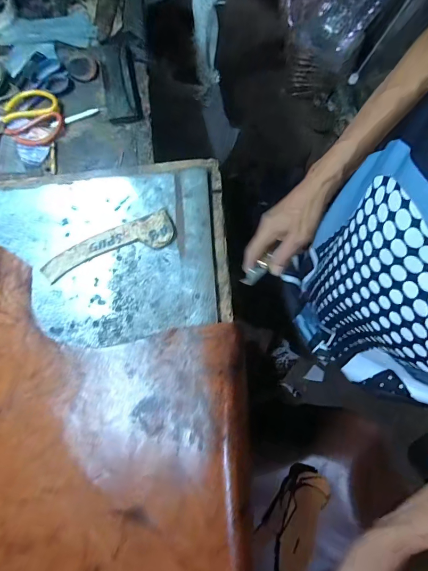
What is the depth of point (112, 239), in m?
0.516
